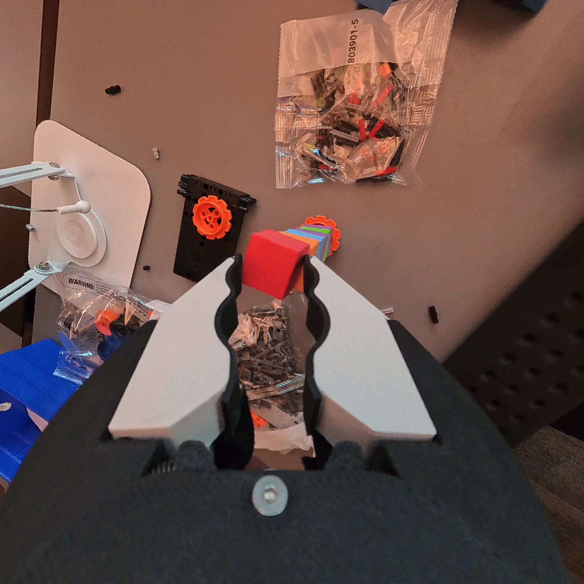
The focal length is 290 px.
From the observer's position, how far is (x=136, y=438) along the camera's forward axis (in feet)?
0.197

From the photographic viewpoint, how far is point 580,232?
0.748 feet

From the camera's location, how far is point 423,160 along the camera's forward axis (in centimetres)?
24.8

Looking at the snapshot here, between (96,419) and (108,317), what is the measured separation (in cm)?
34.7

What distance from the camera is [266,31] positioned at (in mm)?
243

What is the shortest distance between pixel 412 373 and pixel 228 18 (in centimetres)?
31.6

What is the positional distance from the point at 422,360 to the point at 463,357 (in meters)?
0.228

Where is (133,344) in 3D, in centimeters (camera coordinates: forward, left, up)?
(8.1, 4.5, -1.5)

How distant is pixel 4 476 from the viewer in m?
0.433

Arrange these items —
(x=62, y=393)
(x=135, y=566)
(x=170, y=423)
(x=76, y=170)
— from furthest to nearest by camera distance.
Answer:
(x=62, y=393)
(x=76, y=170)
(x=170, y=423)
(x=135, y=566)

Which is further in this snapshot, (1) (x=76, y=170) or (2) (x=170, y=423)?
(1) (x=76, y=170)

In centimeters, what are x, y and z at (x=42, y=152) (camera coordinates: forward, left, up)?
(33.2, 30.1, 16.8)

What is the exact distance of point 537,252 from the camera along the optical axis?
25.0 centimetres

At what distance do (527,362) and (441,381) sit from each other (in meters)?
0.242

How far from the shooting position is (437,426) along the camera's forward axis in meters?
0.066

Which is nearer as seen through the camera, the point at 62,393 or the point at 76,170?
the point at 76,170

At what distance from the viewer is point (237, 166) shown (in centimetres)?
28.6

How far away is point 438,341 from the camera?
29.4 cm

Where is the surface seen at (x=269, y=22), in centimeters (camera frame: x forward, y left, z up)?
(24.0, 2.0, 22.2)

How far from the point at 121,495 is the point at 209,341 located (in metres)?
0.042

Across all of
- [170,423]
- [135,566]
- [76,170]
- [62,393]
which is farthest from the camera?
[62,393]

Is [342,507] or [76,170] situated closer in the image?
[342,507]

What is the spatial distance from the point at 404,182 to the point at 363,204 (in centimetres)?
3.7
